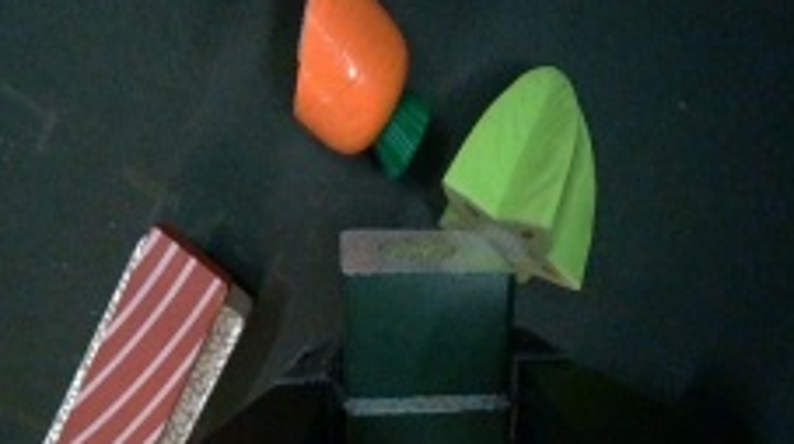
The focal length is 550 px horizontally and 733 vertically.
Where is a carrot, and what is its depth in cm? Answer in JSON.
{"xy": [348, 43], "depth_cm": 15.9}
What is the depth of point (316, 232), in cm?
19.5
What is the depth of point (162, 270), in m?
0.16
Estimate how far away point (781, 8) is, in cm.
20.2
